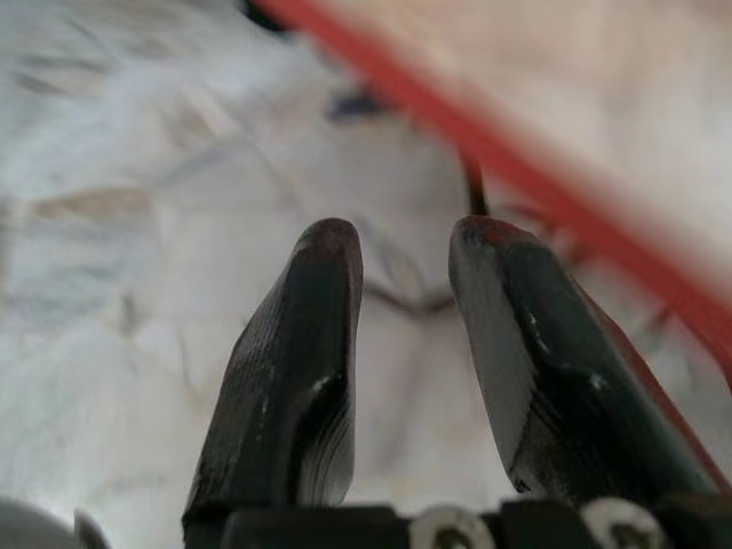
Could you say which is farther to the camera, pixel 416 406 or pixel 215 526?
pixel 416 406

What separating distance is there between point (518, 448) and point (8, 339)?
1017 mm

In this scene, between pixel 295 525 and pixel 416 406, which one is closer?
pixel 295 525

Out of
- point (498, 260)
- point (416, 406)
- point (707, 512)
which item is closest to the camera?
point (707, 512)

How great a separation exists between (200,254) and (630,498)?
2.872 ft

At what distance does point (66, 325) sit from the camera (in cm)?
84.1

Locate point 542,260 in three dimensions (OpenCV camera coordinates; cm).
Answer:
(2.5, -0.1, 6.6)

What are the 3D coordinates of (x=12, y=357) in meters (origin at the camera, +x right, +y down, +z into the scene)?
(-0.636, 0.160, 0.825)

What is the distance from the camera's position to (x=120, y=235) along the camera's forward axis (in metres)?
0.886

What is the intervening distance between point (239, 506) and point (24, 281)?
3.366 ft

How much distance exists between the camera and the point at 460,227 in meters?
0.110

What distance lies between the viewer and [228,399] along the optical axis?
0.065m

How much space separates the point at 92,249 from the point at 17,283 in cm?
14.7

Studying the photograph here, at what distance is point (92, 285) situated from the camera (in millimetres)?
861

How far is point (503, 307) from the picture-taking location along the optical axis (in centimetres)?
7.1

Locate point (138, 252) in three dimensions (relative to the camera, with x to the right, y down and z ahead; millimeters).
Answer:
(-432, -30, 874)

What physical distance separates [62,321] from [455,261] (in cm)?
94.3

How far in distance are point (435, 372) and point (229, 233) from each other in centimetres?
45.6

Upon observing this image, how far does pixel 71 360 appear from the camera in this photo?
0.824 m

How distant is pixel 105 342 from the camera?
0.830 metres

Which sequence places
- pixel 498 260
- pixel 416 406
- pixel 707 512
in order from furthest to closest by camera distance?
1. pixel 416 406
2. pixel 498 260
3. pixel 707 512

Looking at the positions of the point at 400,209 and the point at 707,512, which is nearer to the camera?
the point at 707,512

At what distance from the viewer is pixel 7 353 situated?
82.5 cm
